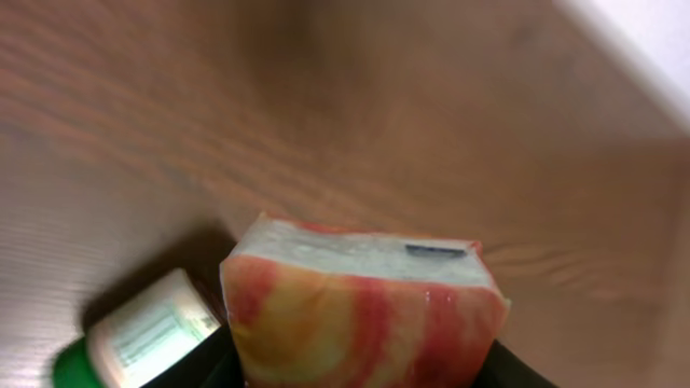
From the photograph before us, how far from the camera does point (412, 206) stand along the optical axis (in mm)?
375

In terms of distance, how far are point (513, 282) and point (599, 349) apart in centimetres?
28.7

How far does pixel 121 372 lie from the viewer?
200 mm

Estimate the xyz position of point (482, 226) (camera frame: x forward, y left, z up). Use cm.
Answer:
(43.0, -16.6, -4.0)

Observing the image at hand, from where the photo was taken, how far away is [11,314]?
0.223m

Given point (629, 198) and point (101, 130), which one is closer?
point (101, 130)

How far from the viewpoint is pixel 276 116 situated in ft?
0.979

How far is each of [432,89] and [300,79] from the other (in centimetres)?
15.3

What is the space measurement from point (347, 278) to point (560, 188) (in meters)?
0.538

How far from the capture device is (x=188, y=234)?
0.886 ft

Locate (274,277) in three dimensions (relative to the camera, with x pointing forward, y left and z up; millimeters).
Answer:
(64, 13, -15)

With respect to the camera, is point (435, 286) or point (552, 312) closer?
point (435, 286)

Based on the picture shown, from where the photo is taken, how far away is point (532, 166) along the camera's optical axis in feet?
1.545

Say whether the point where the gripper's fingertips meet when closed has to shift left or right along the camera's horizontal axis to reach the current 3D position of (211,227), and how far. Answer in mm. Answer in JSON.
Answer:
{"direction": "left", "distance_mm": 107}

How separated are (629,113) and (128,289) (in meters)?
0.749

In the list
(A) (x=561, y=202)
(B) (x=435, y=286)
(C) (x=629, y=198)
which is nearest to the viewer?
(B) (x=435, y=286)

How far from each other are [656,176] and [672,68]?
0.657 feet

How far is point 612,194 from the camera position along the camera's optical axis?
0.581m

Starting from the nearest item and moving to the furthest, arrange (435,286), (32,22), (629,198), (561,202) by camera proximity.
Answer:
(435,286) → (32,22) → (561,202) → (629,198)

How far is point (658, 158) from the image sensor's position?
25.77 inches

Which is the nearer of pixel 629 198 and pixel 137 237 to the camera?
pixel 137 237

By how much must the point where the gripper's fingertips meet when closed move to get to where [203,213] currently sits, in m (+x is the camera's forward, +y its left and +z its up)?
(0.180, 0.113, 0.018)

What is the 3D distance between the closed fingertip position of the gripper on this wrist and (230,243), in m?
0.213

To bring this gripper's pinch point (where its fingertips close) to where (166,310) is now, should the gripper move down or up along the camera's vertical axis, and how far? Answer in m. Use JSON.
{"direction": "down", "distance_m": 0.036}

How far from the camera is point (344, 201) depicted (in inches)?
13.19

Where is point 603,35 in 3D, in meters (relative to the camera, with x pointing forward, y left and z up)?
(0.525, -0.387, 0.242)

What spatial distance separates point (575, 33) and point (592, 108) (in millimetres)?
115
